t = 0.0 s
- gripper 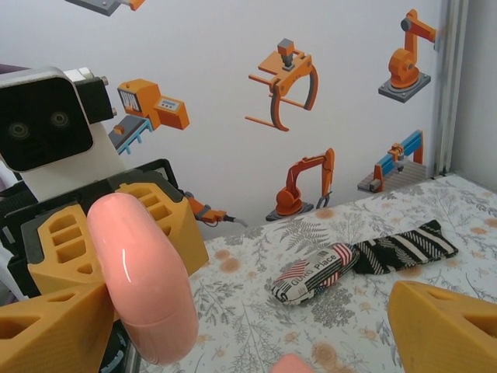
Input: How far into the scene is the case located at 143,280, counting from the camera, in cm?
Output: 8.1 centimeters
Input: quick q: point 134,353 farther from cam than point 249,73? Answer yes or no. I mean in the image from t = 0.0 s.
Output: No
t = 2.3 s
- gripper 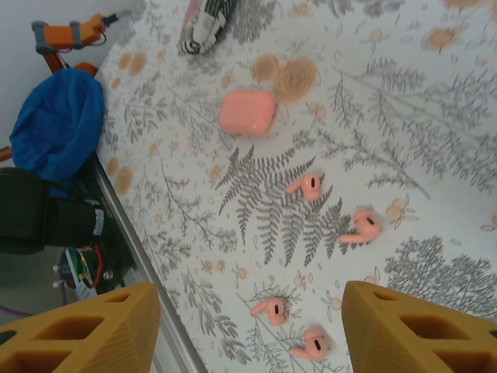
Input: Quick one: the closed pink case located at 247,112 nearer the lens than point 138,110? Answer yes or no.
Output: Yes
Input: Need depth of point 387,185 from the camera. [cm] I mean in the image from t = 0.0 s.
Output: 79.7 centimeters
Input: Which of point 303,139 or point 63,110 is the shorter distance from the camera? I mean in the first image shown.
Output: Point 63,110
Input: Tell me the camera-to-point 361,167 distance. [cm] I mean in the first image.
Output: 76.1 centimeters
